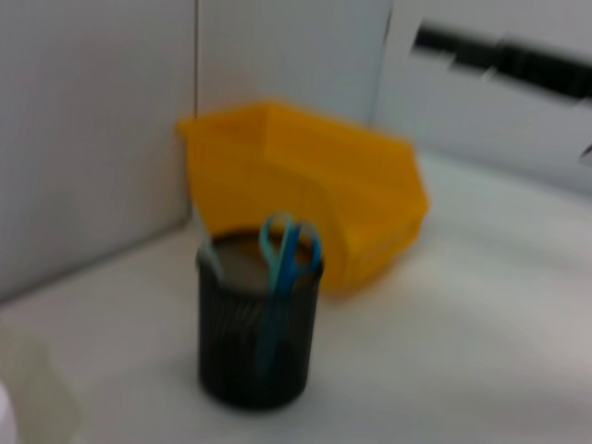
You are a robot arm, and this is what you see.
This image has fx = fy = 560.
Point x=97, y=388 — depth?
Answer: 40.4cm.
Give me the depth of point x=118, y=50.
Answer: 47.2cm.
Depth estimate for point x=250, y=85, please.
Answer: 62.9cm.
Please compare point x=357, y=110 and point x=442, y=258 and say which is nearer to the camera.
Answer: Point x=442, y=258.
